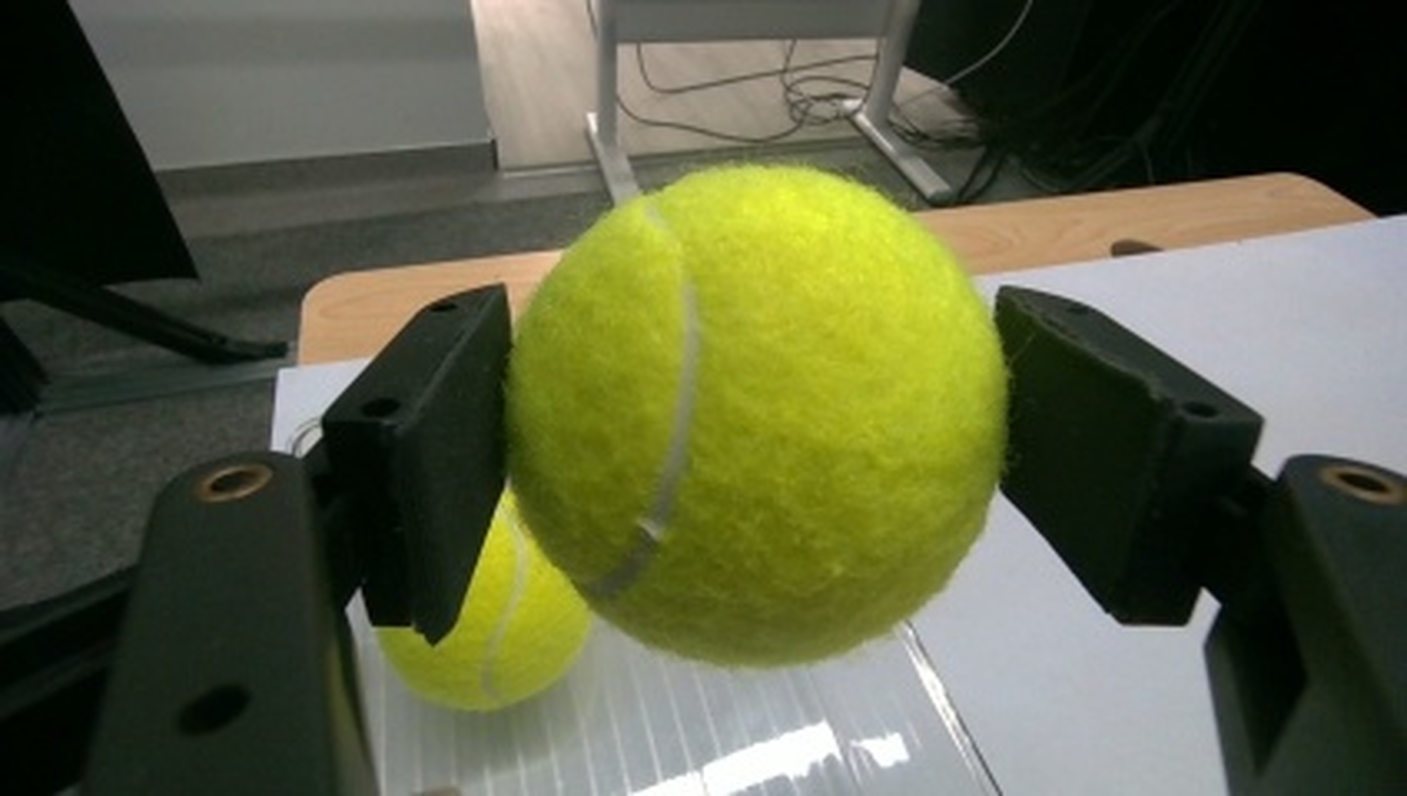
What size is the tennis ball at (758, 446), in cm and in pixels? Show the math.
True size ≈ 6.4 cm
Opposite edges: (758, 167), (758, 664)
Size in the image = 664 - 167 = 497 px
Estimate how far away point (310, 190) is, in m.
1.581
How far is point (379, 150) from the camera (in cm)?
159.6
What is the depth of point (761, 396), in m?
0.081
